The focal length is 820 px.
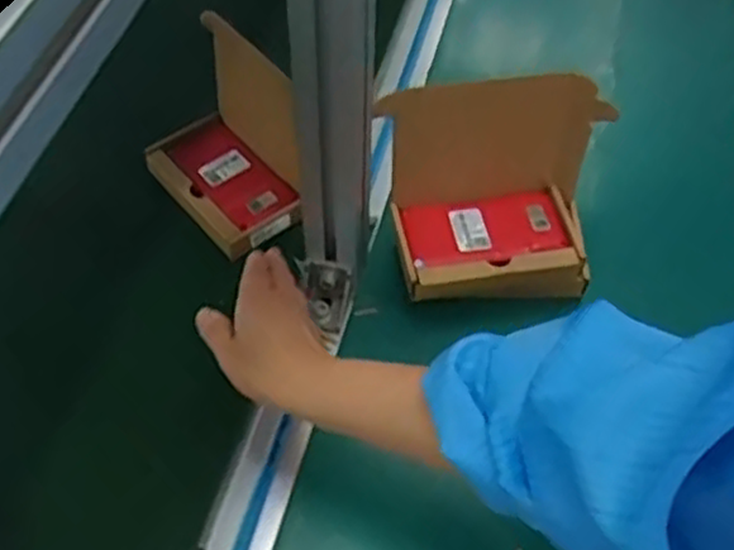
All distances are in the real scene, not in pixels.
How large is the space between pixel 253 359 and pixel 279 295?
6.0cm

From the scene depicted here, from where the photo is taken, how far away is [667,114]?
84.4 cm

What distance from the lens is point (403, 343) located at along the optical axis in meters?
0.662

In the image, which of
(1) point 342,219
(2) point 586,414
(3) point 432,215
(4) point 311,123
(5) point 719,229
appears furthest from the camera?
(5) point 719,229

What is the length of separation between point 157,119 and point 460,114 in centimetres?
30.3

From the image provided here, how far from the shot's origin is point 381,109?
68.5cm

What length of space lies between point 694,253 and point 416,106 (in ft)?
1.206

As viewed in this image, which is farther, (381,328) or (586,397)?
(381,328)

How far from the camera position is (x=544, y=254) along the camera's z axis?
0.616 m

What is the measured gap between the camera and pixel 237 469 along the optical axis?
56.4 centimetres

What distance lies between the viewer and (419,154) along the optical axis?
2.325ft

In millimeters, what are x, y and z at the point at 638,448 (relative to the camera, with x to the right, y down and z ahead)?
(111, 71, 335)

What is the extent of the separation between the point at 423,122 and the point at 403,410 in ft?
0.996

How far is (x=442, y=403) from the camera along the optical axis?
0.406 m

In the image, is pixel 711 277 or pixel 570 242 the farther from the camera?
pixel 711 277

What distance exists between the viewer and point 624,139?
0.870 metres

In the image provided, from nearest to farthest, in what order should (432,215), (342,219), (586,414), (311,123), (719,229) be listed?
1. (586,414)
2. (311,123)
3. (342,219)
4. (432,215)
5. (719,229)

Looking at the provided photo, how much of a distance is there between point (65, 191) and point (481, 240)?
370mm

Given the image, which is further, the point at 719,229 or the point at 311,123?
the point at 719,229

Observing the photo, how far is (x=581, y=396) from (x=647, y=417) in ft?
0.102

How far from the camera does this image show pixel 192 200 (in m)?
0.690

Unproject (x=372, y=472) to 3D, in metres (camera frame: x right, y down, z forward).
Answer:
(0.004, 0.134, 0.557)

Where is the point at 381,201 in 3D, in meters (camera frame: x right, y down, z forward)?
(0.011, -0.057, 0.641)
